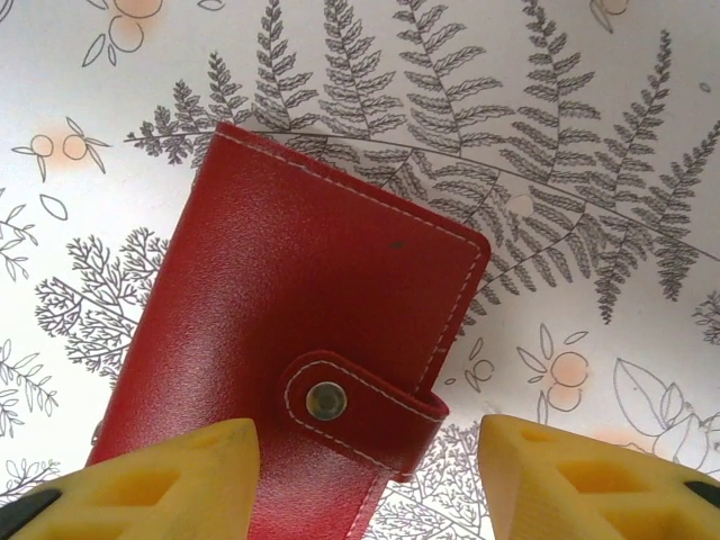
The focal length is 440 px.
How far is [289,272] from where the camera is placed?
0.101 m

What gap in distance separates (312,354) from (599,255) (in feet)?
0.272

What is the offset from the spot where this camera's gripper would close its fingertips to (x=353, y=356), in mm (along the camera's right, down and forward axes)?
(-3, -16, 8)

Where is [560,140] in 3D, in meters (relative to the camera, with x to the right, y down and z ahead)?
(0.053, -0.035, 0.118)

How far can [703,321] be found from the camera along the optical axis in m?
0.122

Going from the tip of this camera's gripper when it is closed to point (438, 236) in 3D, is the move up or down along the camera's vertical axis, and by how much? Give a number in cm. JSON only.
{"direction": "up", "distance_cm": 4.3}

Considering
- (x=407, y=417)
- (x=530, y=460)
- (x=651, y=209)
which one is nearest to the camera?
(x=530, y=460)

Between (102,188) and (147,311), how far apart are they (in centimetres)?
4.2

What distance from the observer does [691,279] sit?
0.396 ft

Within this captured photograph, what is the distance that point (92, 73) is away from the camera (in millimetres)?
117

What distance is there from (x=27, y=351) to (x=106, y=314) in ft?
0.086

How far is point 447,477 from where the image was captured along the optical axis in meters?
0.126

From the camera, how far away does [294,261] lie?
0.331ft

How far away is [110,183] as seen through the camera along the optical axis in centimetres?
12.0

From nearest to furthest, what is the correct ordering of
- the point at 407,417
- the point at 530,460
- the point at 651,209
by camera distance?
the point at 530,460 < the point at 407,417 < the point at 651,209

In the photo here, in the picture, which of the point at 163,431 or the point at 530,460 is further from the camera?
the point at 163,431

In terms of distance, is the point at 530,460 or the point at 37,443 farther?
the point at 37,443

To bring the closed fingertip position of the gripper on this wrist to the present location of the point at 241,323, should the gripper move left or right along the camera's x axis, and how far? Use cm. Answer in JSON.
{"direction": "left", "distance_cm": 2.9}

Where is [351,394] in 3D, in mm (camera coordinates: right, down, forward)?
(-3, 28, 98)

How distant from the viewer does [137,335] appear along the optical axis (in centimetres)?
10.5

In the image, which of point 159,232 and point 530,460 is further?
point 159,232

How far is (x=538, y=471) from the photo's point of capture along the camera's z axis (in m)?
0.067

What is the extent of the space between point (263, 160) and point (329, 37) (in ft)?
0.138

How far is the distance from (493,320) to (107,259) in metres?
0.109

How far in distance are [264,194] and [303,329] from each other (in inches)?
1.26

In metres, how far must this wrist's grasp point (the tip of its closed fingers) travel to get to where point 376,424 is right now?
0.006

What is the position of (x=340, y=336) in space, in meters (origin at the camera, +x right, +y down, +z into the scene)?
(-0.005, 0.015, 0.102)
